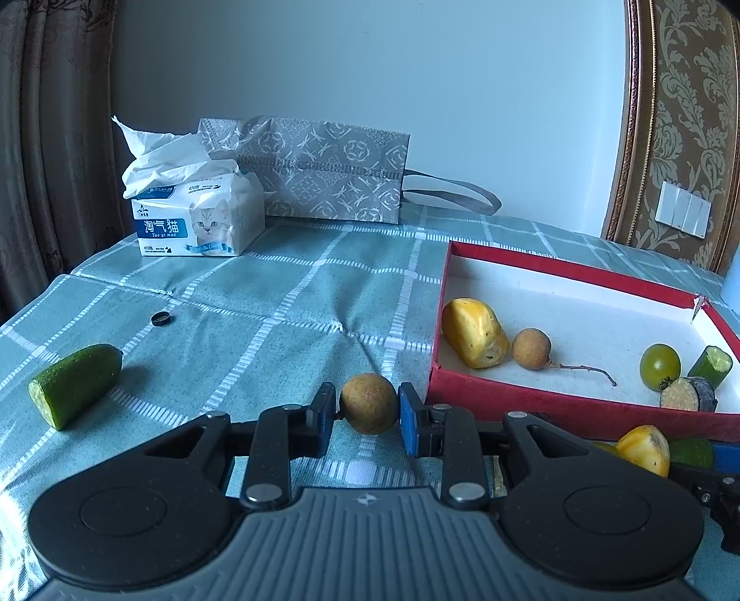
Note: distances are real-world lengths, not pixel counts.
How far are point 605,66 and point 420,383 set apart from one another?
0.762m

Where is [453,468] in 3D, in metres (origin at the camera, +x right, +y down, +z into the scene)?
(0.019, 0.035, 0.068)

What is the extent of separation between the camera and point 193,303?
258 mm

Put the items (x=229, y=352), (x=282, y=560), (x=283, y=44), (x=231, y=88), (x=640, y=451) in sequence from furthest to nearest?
(x=231, y=88), (x=283, y=44), (x=229, y=352), (x=640, y=451), (x=282, y=560)

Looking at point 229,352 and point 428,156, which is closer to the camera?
point 229,352

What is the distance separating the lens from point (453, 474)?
6.6cm

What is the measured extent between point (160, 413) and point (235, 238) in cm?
20.9

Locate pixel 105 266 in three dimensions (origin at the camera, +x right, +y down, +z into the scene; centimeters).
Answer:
(-29.5, -4.7, 30.8)

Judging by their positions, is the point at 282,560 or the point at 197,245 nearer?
the point at 282,560

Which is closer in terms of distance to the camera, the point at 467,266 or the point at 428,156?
the point at 467,266

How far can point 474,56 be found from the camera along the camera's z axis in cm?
52.6

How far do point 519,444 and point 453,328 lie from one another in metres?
0.137

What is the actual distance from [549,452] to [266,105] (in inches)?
31.17

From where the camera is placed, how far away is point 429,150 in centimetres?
64.3

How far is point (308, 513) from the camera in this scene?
55 mm

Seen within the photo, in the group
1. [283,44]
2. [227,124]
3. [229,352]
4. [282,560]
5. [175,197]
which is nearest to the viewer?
[282,560]

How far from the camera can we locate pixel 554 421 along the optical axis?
0.151 metres

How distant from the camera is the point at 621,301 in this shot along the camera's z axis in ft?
0.931

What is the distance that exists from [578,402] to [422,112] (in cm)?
63.8

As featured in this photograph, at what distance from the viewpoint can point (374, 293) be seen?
0.937 ft

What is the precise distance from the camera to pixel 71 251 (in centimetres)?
61.1

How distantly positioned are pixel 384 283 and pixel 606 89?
2.189ft

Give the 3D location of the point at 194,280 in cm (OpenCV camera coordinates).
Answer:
(-15.3, -2.5, 28.2)
